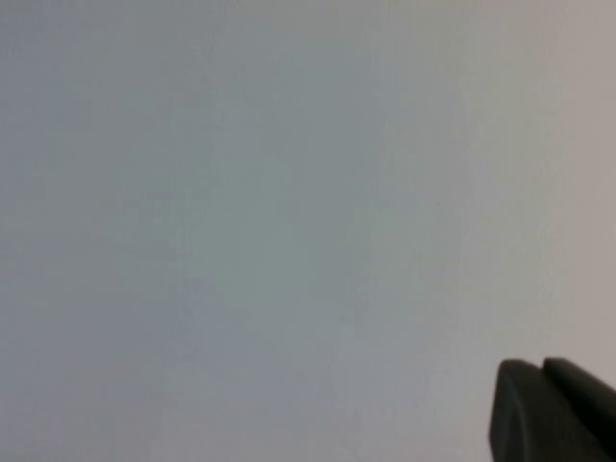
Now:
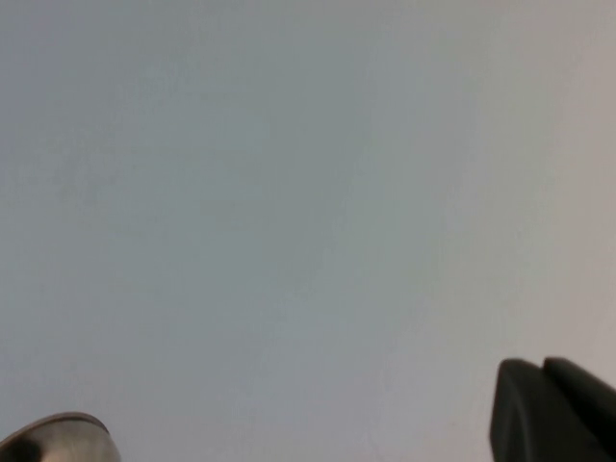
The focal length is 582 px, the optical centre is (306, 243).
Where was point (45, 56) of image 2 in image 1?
out of view
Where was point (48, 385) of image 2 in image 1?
out of view
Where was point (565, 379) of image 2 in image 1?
on the gripper
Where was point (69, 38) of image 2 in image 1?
out of view
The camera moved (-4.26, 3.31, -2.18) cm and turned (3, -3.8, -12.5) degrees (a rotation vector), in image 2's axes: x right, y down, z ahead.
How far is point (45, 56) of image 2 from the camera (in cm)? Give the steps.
In image 1: out of view, so can't triangulate
Estimated depth ≈ 46.4 cm
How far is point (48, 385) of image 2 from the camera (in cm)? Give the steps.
In image 1: out of view, so can't triangulate
Estimated depth ≈ 52.5 cm
